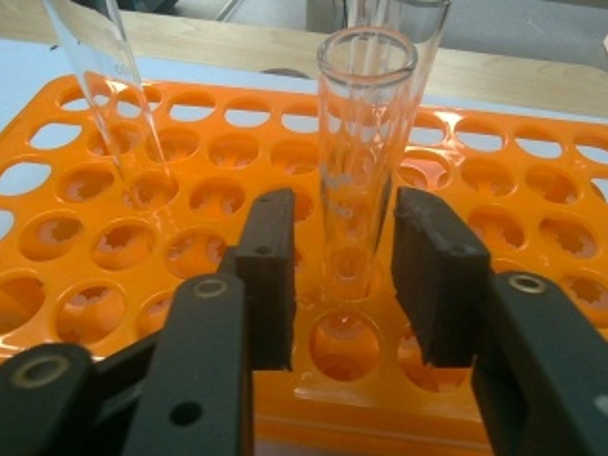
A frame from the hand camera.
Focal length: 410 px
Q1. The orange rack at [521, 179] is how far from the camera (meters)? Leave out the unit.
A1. 0.142

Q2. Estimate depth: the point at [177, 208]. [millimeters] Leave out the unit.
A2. 133

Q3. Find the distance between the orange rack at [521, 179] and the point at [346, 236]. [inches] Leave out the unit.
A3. 3.4

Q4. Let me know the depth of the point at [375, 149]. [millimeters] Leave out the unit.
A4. 74

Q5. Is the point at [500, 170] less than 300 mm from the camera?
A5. Yes

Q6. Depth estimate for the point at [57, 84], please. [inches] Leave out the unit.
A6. 6.8

